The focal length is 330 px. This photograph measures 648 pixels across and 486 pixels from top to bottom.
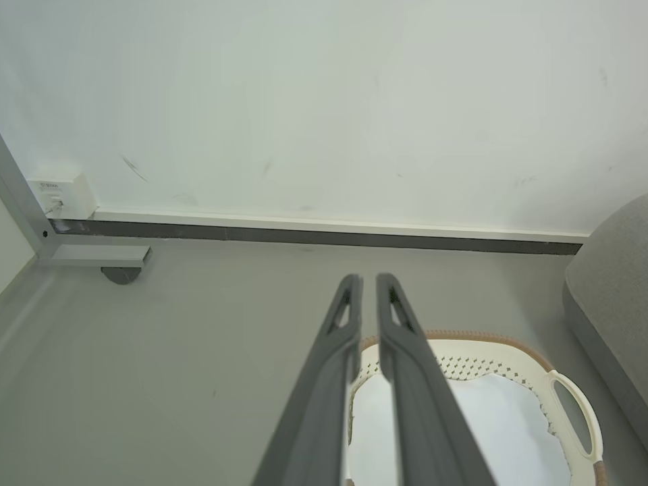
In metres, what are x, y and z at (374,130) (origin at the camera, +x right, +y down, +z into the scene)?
(0.102, -0.223, 0.655)

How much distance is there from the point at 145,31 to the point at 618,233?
85.0cm

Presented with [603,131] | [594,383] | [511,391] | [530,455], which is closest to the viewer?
[530,455]

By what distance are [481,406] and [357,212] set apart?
475 millimetres

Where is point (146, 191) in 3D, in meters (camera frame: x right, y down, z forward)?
(-0.383, -0.111, 0.757)

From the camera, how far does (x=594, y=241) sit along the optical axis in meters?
0.54

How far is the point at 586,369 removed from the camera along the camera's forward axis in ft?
1.87

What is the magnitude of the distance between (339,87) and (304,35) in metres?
0.10

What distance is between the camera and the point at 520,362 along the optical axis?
0.44 meters

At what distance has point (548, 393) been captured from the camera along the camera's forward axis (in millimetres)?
403

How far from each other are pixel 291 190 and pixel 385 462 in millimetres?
548

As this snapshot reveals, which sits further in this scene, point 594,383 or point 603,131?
point 603,131

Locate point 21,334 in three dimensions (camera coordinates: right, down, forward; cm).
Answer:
(-53.6, 16.3, 61.1)

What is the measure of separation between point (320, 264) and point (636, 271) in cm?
59.3

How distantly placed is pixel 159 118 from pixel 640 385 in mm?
933

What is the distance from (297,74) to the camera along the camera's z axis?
23.53 inches

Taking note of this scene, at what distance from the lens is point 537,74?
57.2cm

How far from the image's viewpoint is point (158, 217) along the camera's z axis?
0.78 m

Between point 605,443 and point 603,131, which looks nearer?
point 605,443

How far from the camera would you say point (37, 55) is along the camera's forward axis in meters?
0.59

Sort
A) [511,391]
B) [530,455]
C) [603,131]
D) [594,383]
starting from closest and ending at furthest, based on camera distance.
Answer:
[530,455]
[511,391]
[594,383]
[603,131]

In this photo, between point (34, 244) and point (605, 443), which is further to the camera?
point (34, 244)

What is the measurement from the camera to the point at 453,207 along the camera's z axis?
2.494ft
